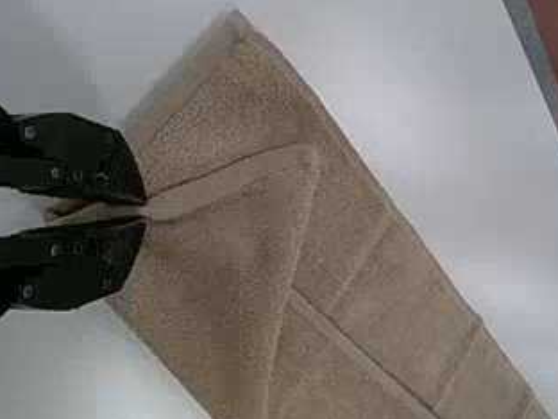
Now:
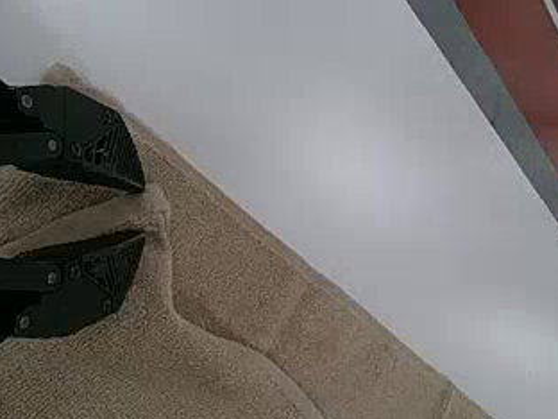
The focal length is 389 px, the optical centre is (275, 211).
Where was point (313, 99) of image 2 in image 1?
[369, 30]
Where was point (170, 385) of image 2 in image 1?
[228, 291]
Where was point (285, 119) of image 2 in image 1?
[341, 49]
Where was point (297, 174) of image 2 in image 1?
[347, 107]
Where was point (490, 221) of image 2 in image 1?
[516, 168]
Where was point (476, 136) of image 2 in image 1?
[516, 82]
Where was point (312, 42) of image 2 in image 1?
out of view
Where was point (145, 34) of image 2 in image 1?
out of view
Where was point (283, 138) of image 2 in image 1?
[337, 69]
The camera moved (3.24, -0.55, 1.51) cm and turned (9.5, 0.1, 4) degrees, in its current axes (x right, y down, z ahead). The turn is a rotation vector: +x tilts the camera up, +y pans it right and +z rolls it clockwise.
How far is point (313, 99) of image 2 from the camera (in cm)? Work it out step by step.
Match in image 1: (369, 30)
Lens distortion: small
Corrected for the turn = (369, 30) rotated by (-9.5, -0.1, -4) degrees = (353, 98)
Disparity in x = 353 - 313 = 40 px
Pixels from centre = 353 - 275 = 78 px
Depth = (focal length · move right - pixels from centre · move ahead) / disparity = (389 · 3.24 - 78 · 1.51) / 40 = (1260.36 - 117.78) / 40 = 1142.58 / 40 = 28.6 cm
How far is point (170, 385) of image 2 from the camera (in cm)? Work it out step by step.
Match in image 1: (228, 291)
Lens distortion: small
Corrected for the turn = (228, 291) rotated by (-9.5, -0.1, -4) degrees = (233, 365)
Disparity in x = 233 - 170 = 63 px
Pixels from centre = 233 - 275 = -42 px
Depth = (focal length · move right - pixels from centre · move ahead) / disparity = (389 · 3.24 - (-42) · 1.51) / 63 = (1260.36 - (-63.42)) / 63 = 1323.78 / 63 = 21.0 cm
